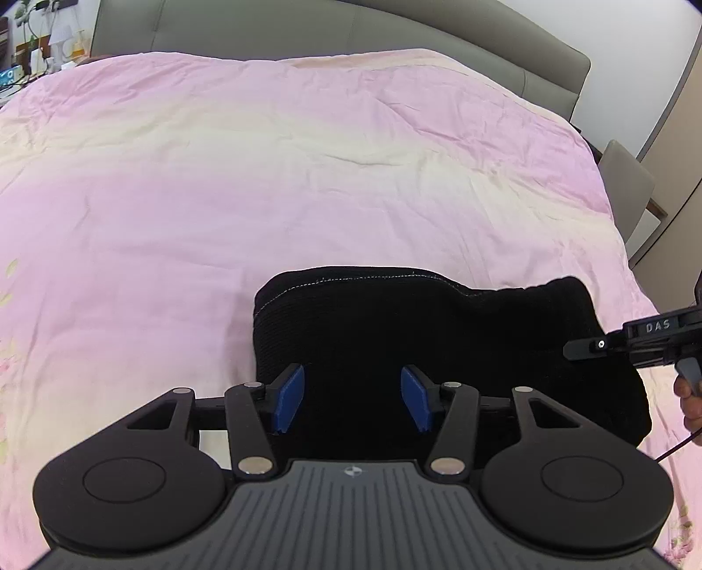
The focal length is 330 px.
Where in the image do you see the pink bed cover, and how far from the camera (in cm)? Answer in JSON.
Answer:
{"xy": [306, 175], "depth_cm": 43.0}

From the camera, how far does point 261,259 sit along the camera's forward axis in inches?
12.58

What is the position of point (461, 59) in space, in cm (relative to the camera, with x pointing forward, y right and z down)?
(83.5, 37.5, -77.6)

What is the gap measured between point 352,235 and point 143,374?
267 millimetres

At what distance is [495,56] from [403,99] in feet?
1.798

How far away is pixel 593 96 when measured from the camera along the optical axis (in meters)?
0.949

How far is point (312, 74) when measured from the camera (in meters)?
0.675

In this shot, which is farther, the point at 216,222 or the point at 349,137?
the point at 349,137

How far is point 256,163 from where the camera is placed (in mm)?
420

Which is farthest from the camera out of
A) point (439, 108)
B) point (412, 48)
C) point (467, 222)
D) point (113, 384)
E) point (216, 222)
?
point (412, 48)

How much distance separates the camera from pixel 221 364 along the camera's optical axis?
0.244 metres

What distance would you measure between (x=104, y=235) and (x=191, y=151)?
19.3 centimetres

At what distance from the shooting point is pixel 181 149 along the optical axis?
1.318 feet

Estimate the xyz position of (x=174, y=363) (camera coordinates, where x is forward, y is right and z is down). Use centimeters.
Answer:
(23.1, -14.2, 5.9)

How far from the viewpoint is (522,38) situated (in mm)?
789

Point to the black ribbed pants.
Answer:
[417, 333]

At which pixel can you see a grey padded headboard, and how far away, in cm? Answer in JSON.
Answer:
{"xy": [351, 26], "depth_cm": 75.9}

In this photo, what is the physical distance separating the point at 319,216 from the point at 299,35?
2.609 feet

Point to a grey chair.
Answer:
(627, 184)

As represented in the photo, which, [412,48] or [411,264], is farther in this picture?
[412,48]

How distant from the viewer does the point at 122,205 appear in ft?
1.017
